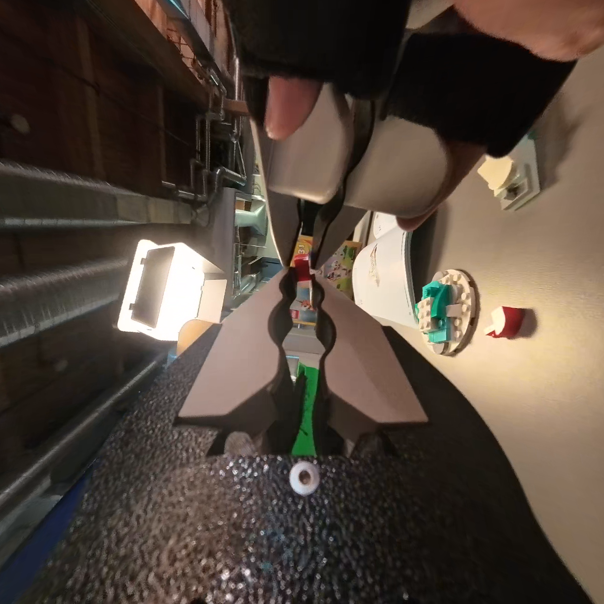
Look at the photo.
Compared with point (49, 417), is point (86, 275) closer to the camera? Answer yes or no.
yes

Where along the depth axis is point (38, 547), counting from the camera? Answer in feet.
3.3

From where the camera is, is point (251, 312) the more distant one compared to point (37, 519)? Answer yes or no.
no

